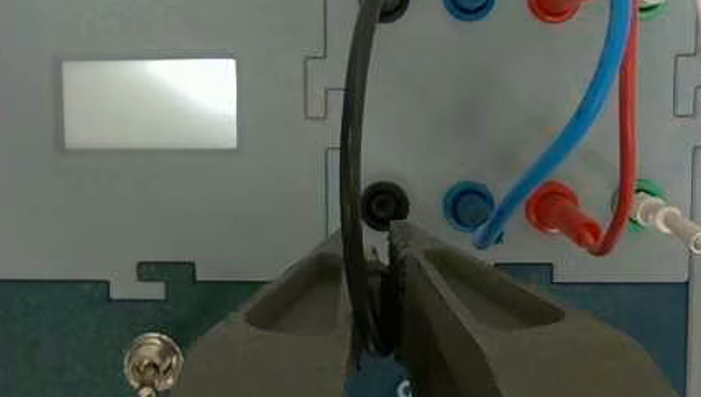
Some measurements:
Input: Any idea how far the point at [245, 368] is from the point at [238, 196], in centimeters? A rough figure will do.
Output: 12
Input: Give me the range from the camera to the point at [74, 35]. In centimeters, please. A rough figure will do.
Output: 19
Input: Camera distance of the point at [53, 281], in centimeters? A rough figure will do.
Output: 20
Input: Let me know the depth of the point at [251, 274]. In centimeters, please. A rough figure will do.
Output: 20
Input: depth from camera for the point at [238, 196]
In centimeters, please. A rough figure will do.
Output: 20
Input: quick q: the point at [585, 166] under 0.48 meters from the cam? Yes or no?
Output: yes
